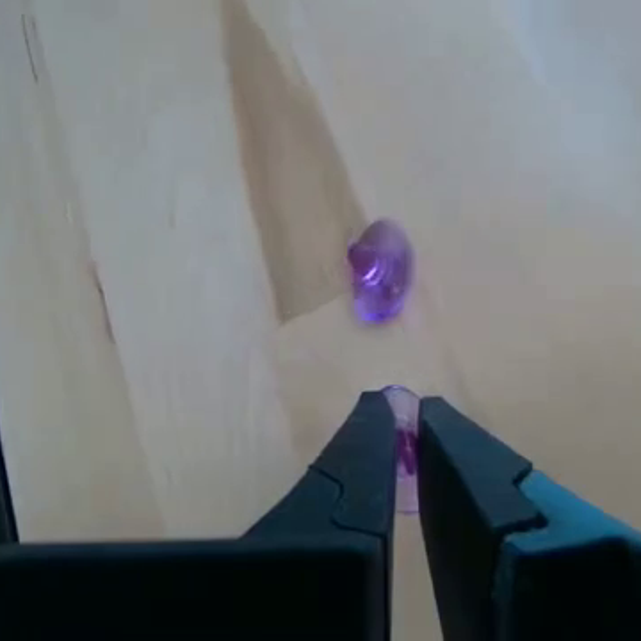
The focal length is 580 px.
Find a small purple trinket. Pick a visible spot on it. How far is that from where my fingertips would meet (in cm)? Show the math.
Where the fingertips would meet: pixel (413, 420), depth: about 10.9 cm
Small purple trinket: pixel (380, 257), depth: about 14.1 cm
Forward = object depth - fingertip depth = 14.1 - 10.9 = 3.2 cm
Right of the fingertips: about -0.5 cm
Down from the fingertips: about -3.4 cm
Total distance = sqrt(forward^2 + right^2 + down^2) = sqrt(3.2^2 + (-0.5)^2 + (-3.4)^2) = 4.7 cm
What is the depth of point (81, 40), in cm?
19.3
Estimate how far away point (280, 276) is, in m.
0.151
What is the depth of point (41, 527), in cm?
16.7
